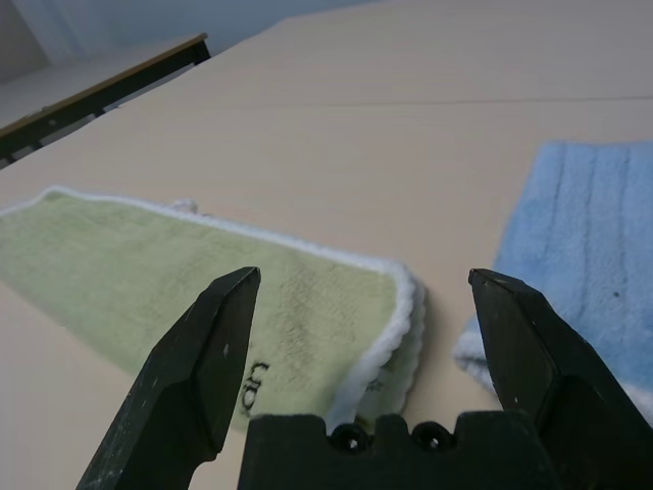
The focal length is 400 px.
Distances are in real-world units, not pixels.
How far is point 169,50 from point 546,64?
117.3 centimetres

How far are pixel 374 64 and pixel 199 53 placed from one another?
3.213 feet

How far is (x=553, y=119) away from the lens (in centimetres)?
32.4

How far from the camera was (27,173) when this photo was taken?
569 millimetres

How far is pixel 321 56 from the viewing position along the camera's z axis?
2.235 ft

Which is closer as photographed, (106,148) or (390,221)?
(390,221)

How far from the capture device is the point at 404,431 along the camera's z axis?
61 millimetres

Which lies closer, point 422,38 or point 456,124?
point 456,124

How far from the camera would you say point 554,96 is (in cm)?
35.5

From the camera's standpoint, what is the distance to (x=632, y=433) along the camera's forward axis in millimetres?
63

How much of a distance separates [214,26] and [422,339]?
1949mm

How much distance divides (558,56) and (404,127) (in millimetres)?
202

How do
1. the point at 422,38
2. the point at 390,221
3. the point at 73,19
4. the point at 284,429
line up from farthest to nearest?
the point at 73,19 > the point at 422,38 > the point at 390,221 > the point at 284,429

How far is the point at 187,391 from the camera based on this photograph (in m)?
0.075

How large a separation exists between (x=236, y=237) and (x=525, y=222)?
18.5 centimetres

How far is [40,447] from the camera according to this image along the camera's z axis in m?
0.195

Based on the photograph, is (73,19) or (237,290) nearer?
(237,290)

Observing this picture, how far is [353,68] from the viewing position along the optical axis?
576mm

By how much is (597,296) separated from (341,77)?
1.606 ft

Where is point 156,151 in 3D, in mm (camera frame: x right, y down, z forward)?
(-205, -115, 497)

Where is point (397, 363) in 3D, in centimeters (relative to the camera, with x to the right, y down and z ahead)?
(3.3, 5.2, 17.5)

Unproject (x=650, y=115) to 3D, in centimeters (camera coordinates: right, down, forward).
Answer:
(24.5, -9.5, 29.5)

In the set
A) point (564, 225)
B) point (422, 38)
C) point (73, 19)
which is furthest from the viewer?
point (73, 19)
